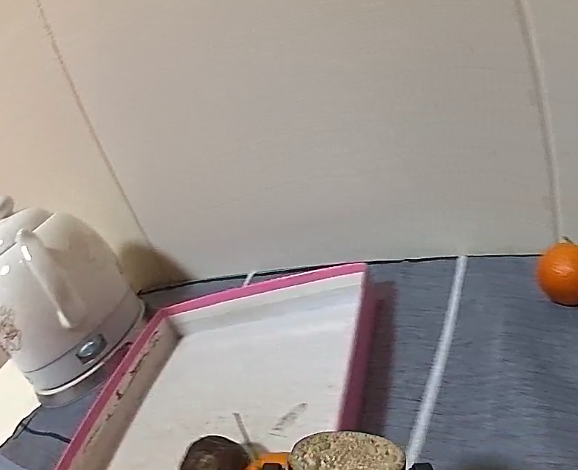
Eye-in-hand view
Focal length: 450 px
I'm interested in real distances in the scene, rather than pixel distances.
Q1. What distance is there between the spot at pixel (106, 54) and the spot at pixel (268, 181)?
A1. ~20.3 cm

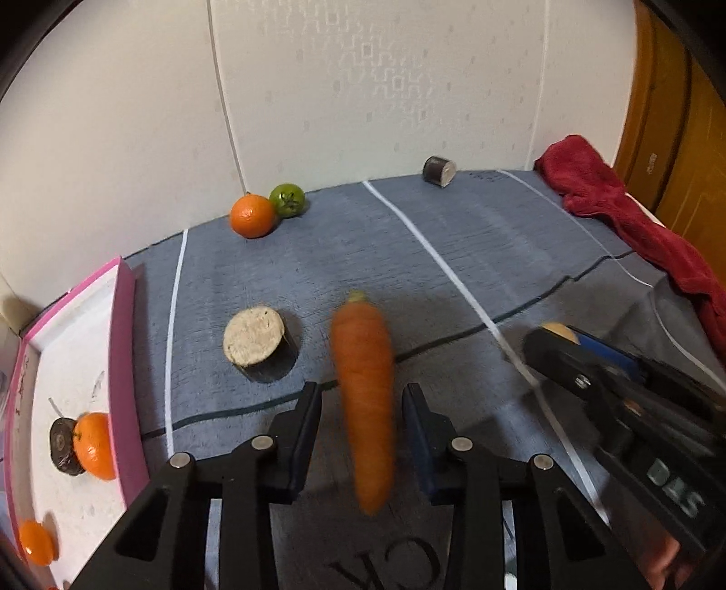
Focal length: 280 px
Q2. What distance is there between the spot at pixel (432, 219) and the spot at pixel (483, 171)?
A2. ~16.5 cm

